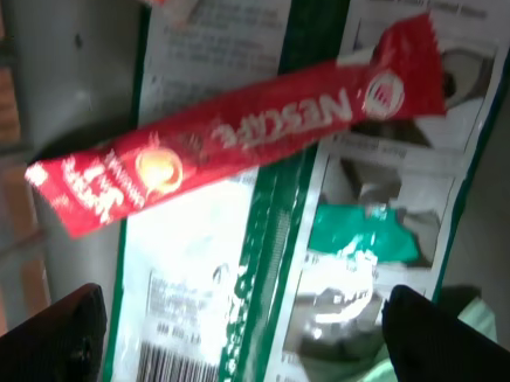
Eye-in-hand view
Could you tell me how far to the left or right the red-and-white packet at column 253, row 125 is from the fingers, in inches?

right by 0.2

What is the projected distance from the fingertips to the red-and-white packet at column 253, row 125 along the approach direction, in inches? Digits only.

2.1

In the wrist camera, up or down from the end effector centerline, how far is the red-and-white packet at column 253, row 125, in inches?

up by 1.1

